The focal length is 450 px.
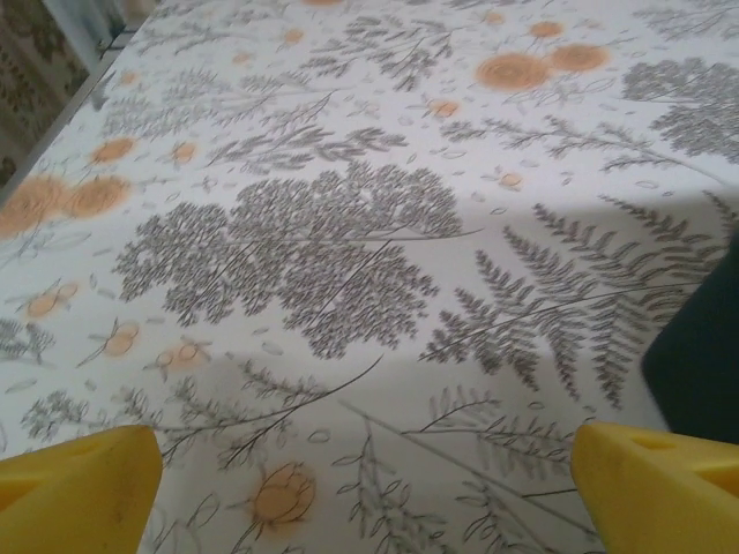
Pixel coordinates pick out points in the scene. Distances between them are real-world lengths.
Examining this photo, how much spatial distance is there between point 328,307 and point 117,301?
9.3 cm

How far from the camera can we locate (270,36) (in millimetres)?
323

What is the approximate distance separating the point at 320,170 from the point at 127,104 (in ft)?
0.510

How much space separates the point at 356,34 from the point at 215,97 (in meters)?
0.109

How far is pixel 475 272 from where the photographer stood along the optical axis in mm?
181

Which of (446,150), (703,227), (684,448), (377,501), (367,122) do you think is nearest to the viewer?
(684,448)

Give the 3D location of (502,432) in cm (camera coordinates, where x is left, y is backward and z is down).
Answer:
(-4.1, -14.3, 4.9)

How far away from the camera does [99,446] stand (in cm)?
8.0

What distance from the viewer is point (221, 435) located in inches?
5.98

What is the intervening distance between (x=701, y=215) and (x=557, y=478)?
0.130 metres

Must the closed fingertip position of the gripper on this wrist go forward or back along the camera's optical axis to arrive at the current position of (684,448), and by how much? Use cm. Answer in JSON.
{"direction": "back", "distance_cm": 1.8}

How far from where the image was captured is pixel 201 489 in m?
0.142

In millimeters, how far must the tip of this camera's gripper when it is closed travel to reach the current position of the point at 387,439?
55

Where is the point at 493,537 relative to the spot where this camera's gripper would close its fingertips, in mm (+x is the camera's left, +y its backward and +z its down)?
(-32, -32, 39)

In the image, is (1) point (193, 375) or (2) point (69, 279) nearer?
(1) point (193, 375)

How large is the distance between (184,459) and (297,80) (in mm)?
230

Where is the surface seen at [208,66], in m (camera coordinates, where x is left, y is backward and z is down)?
(0.113, -0.307, -0.145)

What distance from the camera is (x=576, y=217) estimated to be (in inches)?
7.57

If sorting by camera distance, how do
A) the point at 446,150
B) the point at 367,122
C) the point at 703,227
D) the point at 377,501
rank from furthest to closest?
1. the point at 367,122
2. the point at 446,150
3. the point at 703,227
4. the point at 377,501

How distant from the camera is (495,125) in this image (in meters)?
0.235

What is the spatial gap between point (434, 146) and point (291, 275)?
0.102 m

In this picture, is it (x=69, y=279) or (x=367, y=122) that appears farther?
(x=367, y=122)

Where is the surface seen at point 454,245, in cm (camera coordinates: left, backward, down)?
(-3.4, -19.1, -1.4)

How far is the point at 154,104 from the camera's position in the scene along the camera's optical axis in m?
0.284

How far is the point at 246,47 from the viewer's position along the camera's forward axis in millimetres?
317

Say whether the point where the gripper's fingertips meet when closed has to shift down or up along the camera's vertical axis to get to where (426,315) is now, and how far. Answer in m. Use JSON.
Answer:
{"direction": "up", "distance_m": 0.020}
